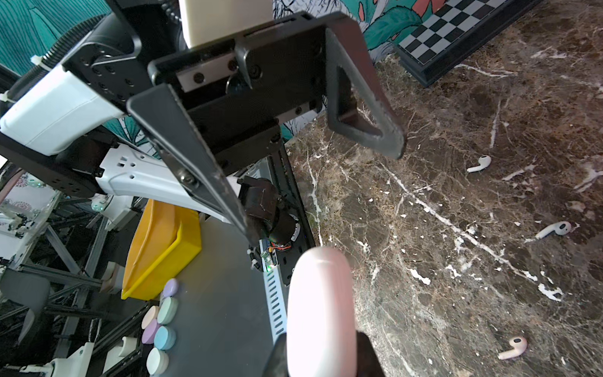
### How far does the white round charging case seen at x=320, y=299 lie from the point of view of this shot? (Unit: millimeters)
I'd say 72mm.

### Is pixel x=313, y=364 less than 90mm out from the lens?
Yep.

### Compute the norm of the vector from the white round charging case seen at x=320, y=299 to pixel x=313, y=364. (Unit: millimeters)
They're about 15mm apart.

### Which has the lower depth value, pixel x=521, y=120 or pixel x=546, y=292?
Closer: pixel x=546, y=292

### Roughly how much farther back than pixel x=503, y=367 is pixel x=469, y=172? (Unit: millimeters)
Just about 119mm.

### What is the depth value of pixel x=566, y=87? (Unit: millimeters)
340mm or so.

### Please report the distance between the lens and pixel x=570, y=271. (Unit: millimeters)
It's roughly 251mm from the lens.

